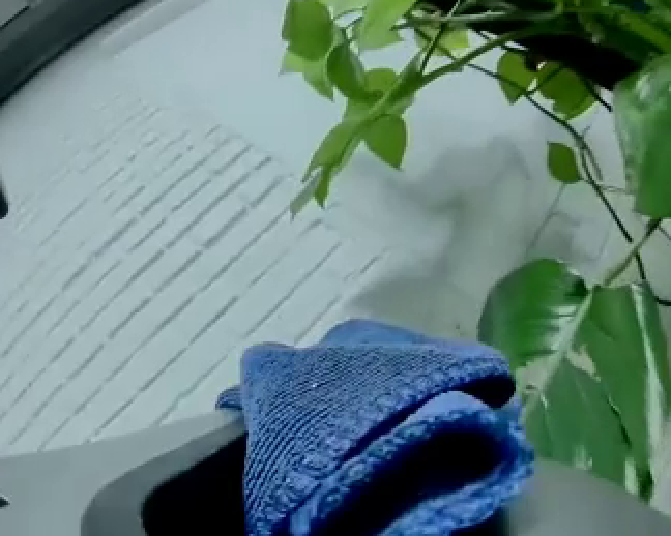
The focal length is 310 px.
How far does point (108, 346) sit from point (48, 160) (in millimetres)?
787

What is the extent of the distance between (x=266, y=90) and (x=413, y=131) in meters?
0.42

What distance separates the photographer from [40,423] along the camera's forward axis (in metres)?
0.45

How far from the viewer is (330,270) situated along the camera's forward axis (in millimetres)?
547

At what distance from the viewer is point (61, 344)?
0.51 m

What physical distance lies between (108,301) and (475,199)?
0.77m

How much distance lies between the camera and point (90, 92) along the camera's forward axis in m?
0.92

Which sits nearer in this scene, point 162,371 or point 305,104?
point 162,371

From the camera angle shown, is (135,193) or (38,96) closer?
(135,193)

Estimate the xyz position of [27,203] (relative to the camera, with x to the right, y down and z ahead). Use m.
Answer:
(-0.953, -0.189, 0.692)

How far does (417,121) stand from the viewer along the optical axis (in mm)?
670

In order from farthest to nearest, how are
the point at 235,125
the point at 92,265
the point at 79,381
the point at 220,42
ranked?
the point at 220,42
the point at 235,125
the point at 92,265
the point at 79,381

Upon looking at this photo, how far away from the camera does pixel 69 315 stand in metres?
0.54

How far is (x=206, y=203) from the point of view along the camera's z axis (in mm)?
625

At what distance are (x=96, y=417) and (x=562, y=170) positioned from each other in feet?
3.26

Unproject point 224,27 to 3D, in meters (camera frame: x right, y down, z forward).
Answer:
(-0.412, -0.940, 0.973)

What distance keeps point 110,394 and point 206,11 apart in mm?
1548

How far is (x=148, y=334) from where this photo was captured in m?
0.52

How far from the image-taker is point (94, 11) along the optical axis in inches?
49.01

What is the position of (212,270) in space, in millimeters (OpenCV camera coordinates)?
(-232, 6, 562)

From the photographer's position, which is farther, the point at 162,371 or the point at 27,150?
the point at 27,150

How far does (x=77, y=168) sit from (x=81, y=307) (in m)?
0.49

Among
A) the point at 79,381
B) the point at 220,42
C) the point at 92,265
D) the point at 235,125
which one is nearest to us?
the point at 79,381
